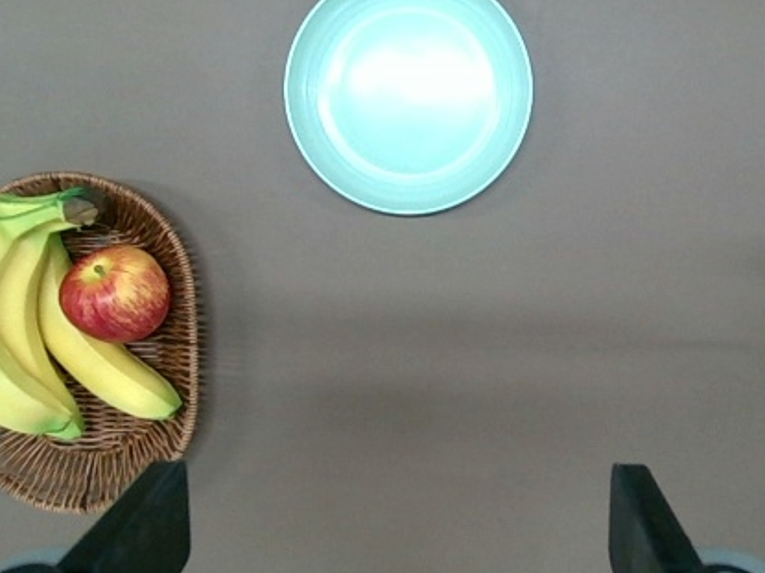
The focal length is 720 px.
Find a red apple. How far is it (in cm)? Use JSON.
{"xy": [115, 292], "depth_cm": 52.7}
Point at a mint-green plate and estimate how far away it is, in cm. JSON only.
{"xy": [410, 91], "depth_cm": 58.2}
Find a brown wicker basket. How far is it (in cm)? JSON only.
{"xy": [82, 476], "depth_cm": 59.4}
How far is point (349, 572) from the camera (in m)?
0.616
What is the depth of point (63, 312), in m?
0.541
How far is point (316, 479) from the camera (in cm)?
61.1
